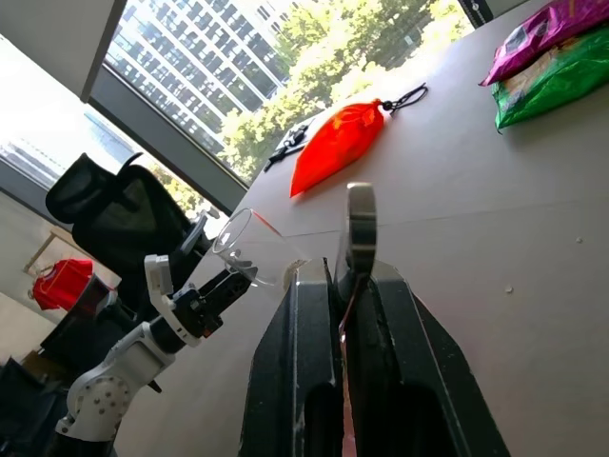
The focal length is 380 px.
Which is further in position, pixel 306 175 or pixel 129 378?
pixel 306 175

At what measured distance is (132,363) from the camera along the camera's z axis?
0.424 metres

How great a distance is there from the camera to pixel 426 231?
38.7 centimetres

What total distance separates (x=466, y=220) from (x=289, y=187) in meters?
0.433

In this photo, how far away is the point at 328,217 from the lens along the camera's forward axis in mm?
557

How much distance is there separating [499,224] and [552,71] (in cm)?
15.6

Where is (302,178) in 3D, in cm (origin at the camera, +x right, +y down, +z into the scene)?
(-0.1, -9.5, 65.2)

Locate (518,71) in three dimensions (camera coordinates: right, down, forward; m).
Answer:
(0.230, -0.174, 0.399)

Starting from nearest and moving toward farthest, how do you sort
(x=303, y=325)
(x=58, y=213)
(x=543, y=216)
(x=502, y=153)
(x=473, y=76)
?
(x=303, y=325) → (x=543, y=216) → (x=502, y=153) → (x=473, y=76) → (x=58, y=213)

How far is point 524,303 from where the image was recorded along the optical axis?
26.7cm

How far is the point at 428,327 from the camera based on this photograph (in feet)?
0.221

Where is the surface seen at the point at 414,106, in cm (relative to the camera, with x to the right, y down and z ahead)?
(17.1, -19.6, 57.6)

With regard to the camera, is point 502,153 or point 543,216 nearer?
point 543,216

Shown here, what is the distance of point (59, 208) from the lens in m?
1.051

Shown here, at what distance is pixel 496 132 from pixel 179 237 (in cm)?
90.7

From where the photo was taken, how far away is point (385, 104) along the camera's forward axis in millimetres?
622

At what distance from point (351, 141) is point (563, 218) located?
1.169 feet

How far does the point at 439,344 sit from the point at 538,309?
239mm

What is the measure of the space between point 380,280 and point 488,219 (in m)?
0.306

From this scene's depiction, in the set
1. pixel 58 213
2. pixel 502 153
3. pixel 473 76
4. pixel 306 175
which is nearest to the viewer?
pixel 502 153

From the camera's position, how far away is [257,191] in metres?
0.875

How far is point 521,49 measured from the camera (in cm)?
38.5

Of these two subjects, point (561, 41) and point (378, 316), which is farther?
point (561, 41)
